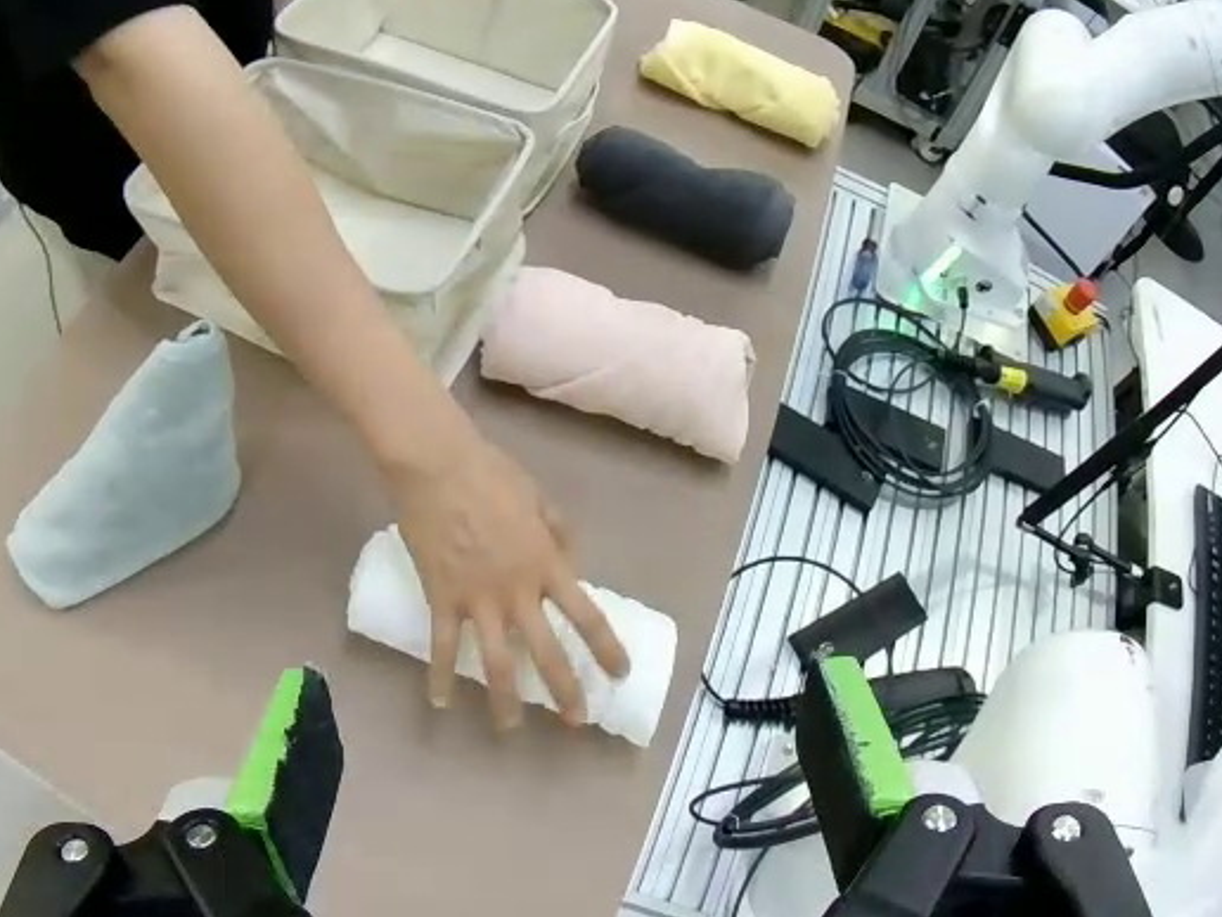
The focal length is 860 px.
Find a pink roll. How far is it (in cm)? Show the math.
Position in the image: (647, 366)
Endpoints: (494, 313), (747, 401)
Apparent size = sqrt((747 - 494)^2 + (401 - 313)^2) = 268 px
Physical size: about 20.8 cm
Distance = focal length * physical size / apparent size = 860 * 20.8 / 268 = 66.7 cm
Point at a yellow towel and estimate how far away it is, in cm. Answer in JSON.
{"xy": [699, 62], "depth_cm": 88.5}
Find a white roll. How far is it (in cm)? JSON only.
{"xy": [389, 610], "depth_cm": 54.2}
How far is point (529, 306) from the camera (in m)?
0.65
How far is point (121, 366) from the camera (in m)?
0.65
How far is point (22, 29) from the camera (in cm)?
42.0
